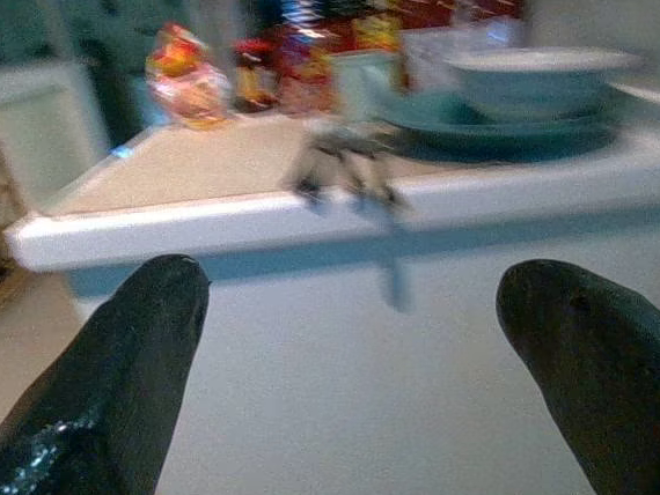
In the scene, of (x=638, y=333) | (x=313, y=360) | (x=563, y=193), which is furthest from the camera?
(x=313, y=360)

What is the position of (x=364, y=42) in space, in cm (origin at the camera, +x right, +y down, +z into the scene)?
(4.7, -28.3, 64.1)

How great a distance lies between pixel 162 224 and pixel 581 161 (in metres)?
0.334

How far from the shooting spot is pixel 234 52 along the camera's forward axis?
701 mm

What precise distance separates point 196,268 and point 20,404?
0.134ft

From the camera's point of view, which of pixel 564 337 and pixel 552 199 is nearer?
pixel 564 337

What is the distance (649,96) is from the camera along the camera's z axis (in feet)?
1.391

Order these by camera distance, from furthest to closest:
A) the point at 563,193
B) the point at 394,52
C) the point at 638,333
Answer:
the point at 394,52
the point at 563,193
the point at 638,333

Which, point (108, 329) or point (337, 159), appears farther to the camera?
point (337, 159)

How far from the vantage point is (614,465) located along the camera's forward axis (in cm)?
7.2

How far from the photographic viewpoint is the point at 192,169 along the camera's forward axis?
1.579ft

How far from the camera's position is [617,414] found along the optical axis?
70 mm

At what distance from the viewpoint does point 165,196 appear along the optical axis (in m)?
0.413

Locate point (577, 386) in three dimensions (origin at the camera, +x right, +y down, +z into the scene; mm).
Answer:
(41, 23, 79)

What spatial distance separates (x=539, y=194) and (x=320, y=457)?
1.168ft

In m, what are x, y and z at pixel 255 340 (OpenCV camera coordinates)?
(-0.070, 0.087, 0.435)

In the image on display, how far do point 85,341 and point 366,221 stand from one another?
0.309 meters

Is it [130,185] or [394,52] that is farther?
[394,52]

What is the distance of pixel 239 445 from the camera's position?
0.501 metres

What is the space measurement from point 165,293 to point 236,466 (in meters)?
0.503

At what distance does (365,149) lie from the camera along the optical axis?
456mm

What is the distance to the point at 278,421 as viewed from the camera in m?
0.487

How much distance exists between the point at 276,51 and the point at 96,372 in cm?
66.7
